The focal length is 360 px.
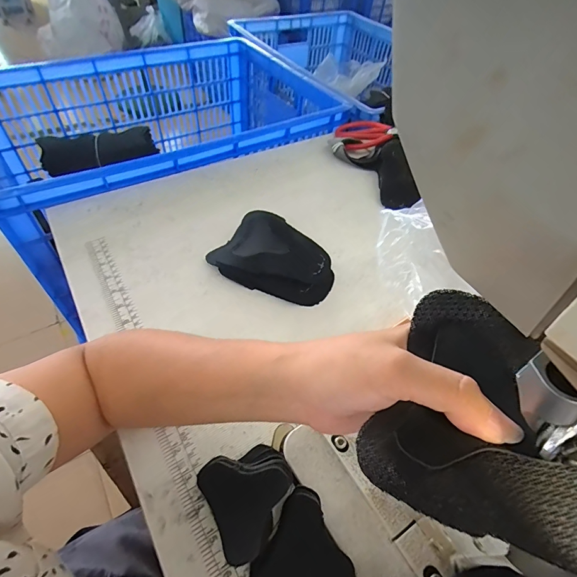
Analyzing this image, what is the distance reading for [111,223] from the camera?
0.51 metres

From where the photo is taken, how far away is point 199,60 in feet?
3.26

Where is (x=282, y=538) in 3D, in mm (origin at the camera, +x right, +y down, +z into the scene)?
(-5, 192, 275)

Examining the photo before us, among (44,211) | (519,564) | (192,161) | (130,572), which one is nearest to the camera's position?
(519,564)

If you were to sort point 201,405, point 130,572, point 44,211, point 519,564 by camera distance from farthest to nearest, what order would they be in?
point 44,211, point 130,572, point 201,405, point 519,564

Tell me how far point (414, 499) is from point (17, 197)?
58.3cm

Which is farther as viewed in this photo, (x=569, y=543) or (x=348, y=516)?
(x=348, y=516)

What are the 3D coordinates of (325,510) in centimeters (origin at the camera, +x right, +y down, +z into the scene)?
(3.0, 18.3, 29.4)

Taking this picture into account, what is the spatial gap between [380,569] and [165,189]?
0.55 metres

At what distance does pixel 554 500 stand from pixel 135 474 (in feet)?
0.97

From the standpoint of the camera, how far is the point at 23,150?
847 mm

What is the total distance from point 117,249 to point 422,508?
465 millimetres

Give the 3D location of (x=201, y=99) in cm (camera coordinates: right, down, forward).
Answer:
(-25.5, -55.5, 105.3)

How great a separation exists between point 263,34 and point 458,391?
145.4 cm

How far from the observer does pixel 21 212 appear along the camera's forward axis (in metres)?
0.51

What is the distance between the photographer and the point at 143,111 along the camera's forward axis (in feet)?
3.30

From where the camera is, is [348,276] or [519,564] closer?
[519,564]

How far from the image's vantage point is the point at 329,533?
281mm

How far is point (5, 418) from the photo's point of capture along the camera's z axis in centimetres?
20.8

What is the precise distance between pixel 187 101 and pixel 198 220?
0.71 metres

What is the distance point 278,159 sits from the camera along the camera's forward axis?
662 millimetres

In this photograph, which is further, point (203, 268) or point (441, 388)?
point (203, 268)

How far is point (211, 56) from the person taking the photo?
39.53 inches
